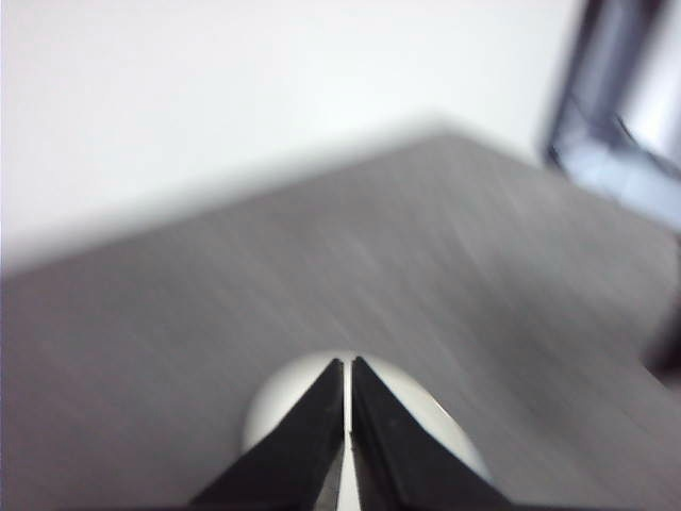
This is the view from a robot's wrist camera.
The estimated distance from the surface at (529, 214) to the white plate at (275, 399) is 59 cm.
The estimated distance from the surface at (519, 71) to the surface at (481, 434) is 102 cm.
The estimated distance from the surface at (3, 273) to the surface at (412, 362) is 52 cm.
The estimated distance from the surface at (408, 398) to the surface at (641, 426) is 26 cm.
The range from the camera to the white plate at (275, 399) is 50 cm.
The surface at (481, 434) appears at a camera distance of 50 cm.
